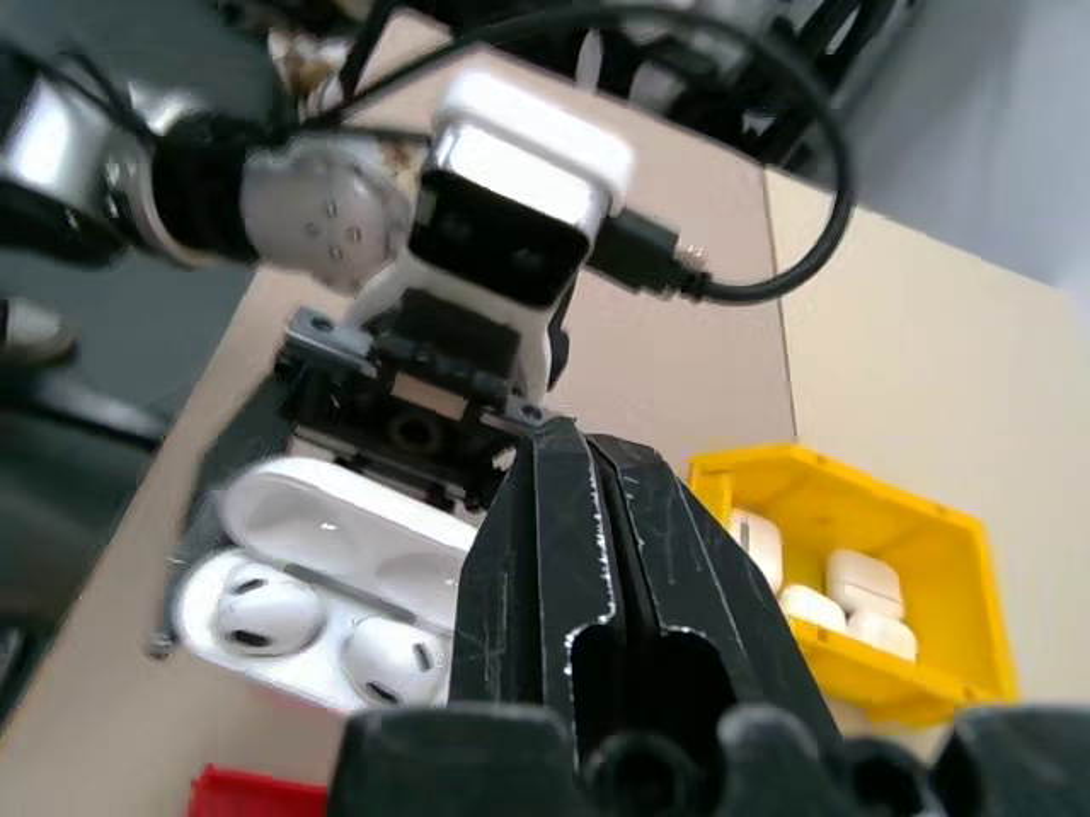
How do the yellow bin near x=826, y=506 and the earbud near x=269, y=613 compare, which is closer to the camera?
earbud
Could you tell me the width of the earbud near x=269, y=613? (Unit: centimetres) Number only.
1.7
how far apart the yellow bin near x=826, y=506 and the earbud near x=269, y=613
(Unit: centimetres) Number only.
36.9
